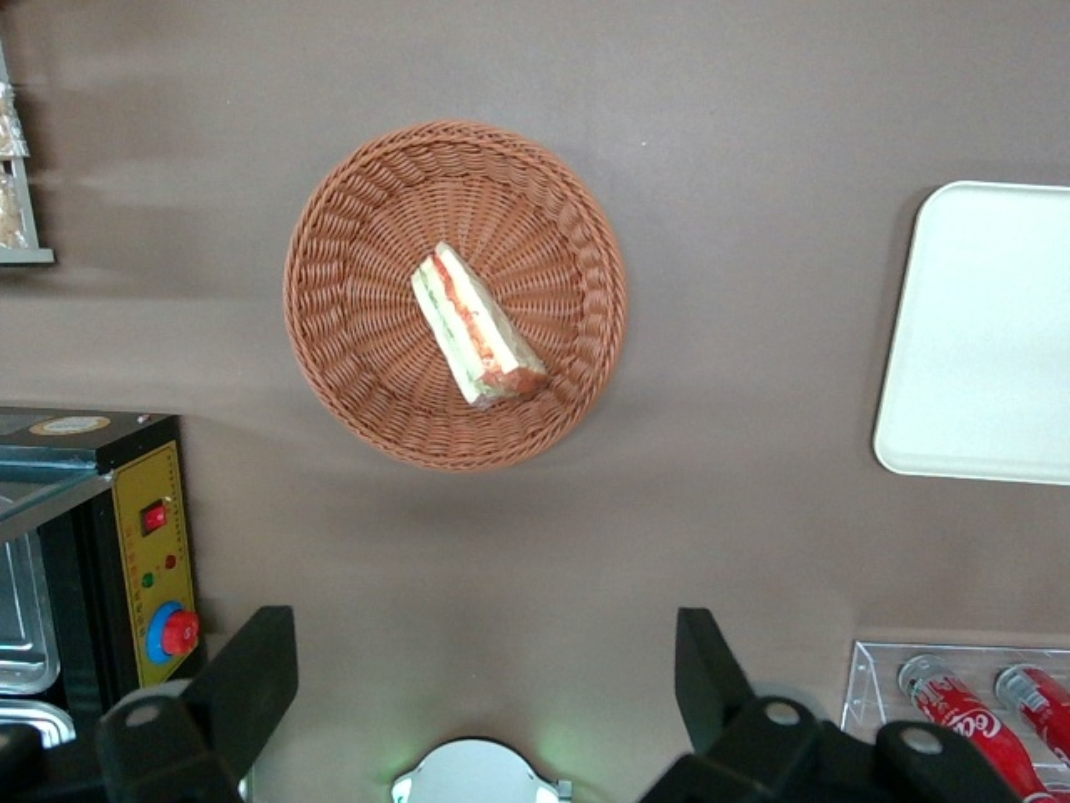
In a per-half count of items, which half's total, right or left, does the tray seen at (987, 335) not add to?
Left.
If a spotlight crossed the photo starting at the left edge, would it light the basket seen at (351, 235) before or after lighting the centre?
Before.
